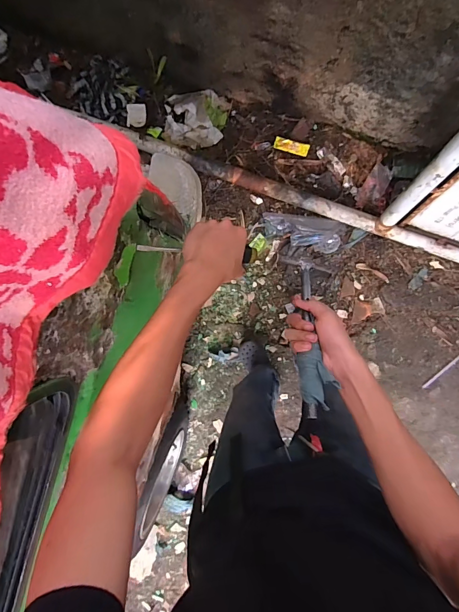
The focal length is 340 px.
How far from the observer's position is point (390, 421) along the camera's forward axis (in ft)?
1.415

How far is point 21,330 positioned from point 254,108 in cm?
122.3

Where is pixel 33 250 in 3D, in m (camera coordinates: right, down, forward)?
(-0.135, -0.039, 0.237)

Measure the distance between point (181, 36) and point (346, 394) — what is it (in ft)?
3.681

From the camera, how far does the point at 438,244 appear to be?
115.4 cm

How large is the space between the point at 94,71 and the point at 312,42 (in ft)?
2.722

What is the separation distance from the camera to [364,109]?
3.441 ft

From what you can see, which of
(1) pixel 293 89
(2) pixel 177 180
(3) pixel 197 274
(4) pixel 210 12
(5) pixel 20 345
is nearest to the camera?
(5) pixel 20 345

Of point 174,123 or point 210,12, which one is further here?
point 174,123

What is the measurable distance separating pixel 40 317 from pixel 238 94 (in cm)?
119.2

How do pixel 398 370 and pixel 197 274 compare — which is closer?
pixel 197 274

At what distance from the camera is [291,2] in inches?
30.94

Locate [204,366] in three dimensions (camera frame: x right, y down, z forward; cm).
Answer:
(-10.0, 24.2, 136.7)

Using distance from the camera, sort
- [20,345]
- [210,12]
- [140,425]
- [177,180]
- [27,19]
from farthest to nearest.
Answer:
[27,19], [210,12], [177,180], [140,425], [20,345]

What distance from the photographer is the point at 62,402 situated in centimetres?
41.8

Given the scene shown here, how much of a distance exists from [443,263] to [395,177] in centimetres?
34.7

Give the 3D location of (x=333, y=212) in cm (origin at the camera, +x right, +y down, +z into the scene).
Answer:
(36.3, -32.8, 120.1)

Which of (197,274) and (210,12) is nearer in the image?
(197,274)

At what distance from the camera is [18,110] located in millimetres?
225

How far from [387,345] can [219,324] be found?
62.8 centimetres

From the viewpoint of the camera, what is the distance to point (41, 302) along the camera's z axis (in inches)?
11.42

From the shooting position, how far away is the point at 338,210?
1.196 m

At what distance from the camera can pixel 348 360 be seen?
46.1cm
